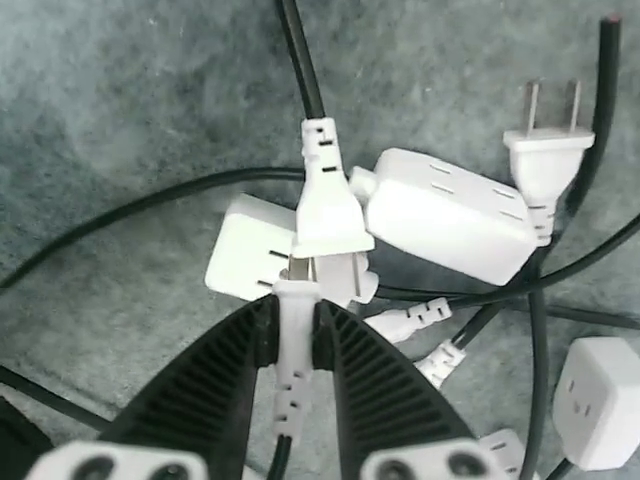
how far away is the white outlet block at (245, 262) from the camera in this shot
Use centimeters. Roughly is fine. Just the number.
14
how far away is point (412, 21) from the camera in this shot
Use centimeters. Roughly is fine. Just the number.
13
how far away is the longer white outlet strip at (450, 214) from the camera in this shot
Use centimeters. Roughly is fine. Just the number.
14
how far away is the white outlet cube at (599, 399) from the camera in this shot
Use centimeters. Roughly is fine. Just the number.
16
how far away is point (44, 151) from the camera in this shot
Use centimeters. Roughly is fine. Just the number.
15
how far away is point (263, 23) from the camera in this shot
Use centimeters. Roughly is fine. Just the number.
13
